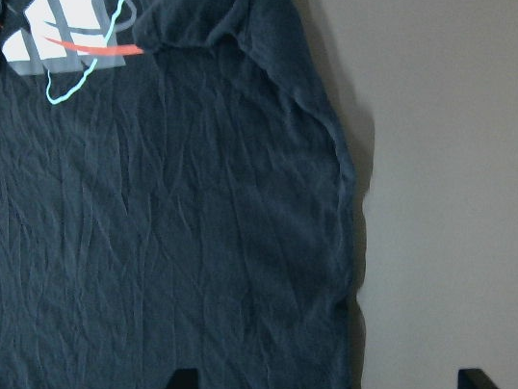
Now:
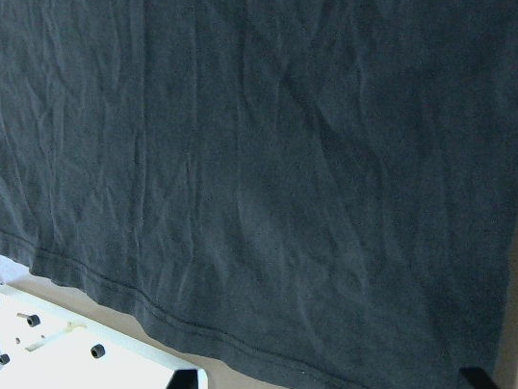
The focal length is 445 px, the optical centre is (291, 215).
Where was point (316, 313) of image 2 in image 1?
out of view
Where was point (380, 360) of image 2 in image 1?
out of view
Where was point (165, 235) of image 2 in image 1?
out of view
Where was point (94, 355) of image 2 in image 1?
out of view
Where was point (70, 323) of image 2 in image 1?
out of view
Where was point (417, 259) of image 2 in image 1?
out of view
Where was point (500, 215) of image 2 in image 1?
out of view
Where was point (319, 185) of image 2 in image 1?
out of view
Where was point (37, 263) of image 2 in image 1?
out of view
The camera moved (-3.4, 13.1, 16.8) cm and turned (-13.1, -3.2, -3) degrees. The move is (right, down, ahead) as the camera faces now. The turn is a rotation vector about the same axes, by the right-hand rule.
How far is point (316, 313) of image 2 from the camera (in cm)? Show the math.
Match in image 1: out of view, so can't triangulate
Depth ~ 22.5 cm
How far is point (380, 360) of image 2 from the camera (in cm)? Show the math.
Match in image 1: out of view, so can't triangulate
Depth ~ 21.4 cm
